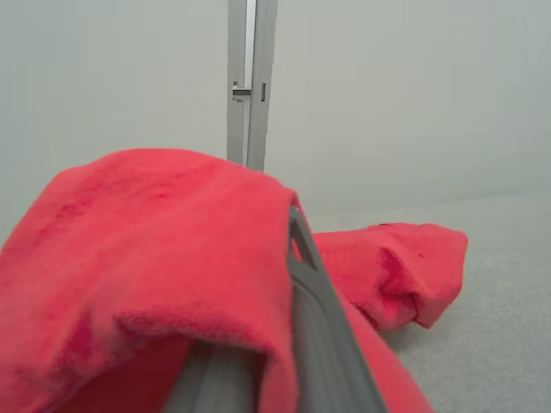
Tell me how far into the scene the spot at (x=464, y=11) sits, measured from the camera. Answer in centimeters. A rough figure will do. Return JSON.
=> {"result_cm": 71}
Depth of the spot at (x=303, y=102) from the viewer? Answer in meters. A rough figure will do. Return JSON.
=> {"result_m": 0.72}
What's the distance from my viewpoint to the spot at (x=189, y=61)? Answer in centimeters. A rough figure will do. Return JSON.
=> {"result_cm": 62}
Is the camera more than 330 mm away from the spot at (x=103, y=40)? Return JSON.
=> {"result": true}
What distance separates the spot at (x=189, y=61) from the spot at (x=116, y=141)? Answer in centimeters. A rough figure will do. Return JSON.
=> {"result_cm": 20}
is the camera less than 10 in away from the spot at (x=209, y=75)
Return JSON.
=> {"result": false}
